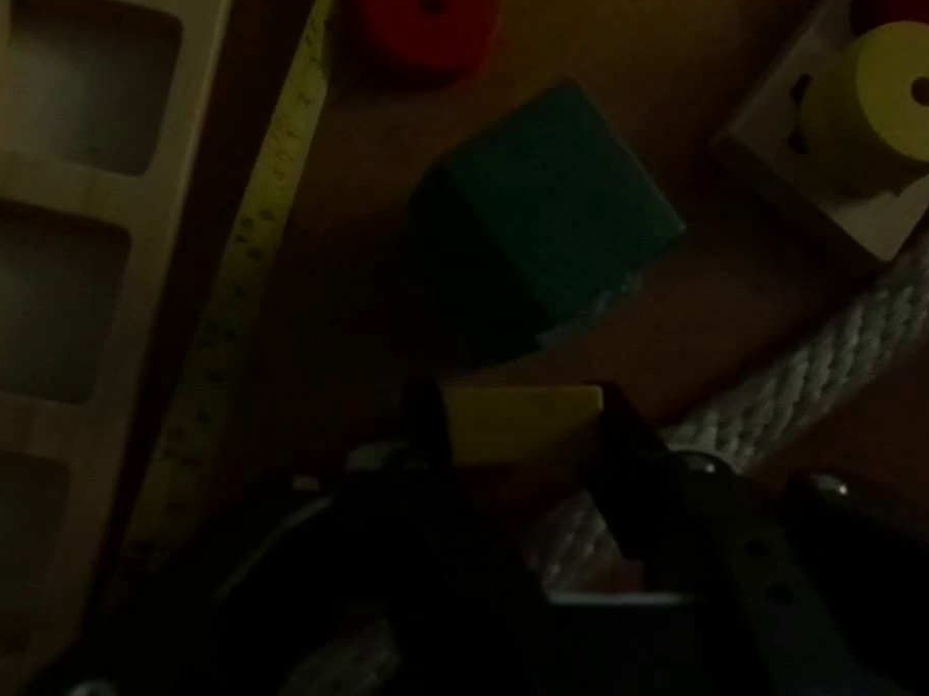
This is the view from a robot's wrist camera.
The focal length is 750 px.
Question: Could a parallel gripper set to 2 cm close around the green block located at 541,211?
Answer: Nope.

Question: Depth of the green block located at 541,211 from the viewer?
Answer: 12.5 cm.

Question: Judging from the image, how far is the measuring tape located at 166,509 from the yellow block located at 892,112?
Answer: 18.9 cm.

Question: Find the depth of the measuring tape.
Answer: 16.5 cm.

